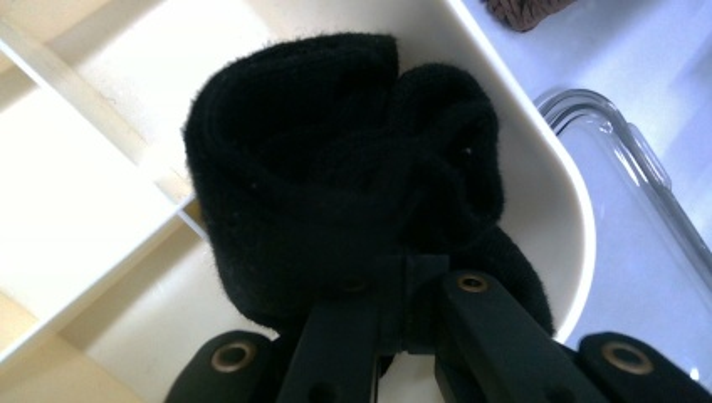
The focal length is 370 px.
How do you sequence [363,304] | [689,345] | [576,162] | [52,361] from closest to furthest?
[363,304] < [52,361] < [576,162] < [689,345]

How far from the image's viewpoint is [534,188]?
2.96 inches

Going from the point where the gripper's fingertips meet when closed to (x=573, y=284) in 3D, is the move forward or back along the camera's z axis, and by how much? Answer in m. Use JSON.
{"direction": "back", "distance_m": 0.042}

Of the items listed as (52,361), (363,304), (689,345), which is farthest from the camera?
(689,345)

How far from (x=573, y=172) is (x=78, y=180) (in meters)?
0.129

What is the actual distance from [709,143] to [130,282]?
0.906 feet

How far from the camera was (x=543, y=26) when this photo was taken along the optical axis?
0.520 ft

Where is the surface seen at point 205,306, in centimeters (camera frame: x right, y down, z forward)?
(-5.0, 3.4, 12.0)

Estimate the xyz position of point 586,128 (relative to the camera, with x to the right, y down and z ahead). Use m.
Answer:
(0.106, -0.034, 0.166)

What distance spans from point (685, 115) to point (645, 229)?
0.065 metres

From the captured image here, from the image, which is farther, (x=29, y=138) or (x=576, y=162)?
(x=576, y=162)

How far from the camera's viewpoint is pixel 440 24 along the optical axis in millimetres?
64

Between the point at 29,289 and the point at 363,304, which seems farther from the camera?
the point at 29,289

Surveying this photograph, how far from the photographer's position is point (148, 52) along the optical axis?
0.112 metres

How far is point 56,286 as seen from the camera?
0.349 ft

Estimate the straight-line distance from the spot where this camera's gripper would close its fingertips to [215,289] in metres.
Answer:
0.060

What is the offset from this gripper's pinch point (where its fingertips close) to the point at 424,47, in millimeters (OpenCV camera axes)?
(3, -37, -44)

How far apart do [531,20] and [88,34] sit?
15.2cm

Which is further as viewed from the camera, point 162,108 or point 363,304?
point 162,108

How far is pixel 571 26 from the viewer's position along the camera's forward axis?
16.4 centimetres

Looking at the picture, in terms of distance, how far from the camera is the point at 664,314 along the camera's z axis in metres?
0.185

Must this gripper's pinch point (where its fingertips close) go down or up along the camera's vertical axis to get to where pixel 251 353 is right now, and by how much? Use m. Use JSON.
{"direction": "down", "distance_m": 0.017}

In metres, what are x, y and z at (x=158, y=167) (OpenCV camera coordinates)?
(-0.062, -0.011, 0.114)

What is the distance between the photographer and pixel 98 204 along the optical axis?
4.29 inches

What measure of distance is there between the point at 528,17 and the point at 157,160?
0.143 meters

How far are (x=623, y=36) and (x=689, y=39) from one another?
4.5 centimetres

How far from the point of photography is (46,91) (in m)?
0.104
